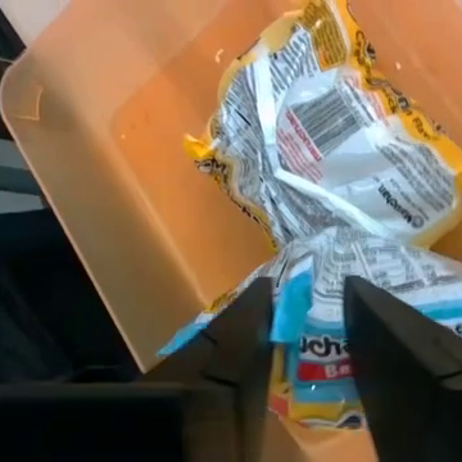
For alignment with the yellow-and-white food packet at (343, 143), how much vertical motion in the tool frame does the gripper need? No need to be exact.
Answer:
Up 3 centimetres.
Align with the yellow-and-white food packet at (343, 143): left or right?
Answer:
Right.
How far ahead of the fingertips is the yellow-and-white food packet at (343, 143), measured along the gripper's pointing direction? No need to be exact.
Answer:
8 centimetres.
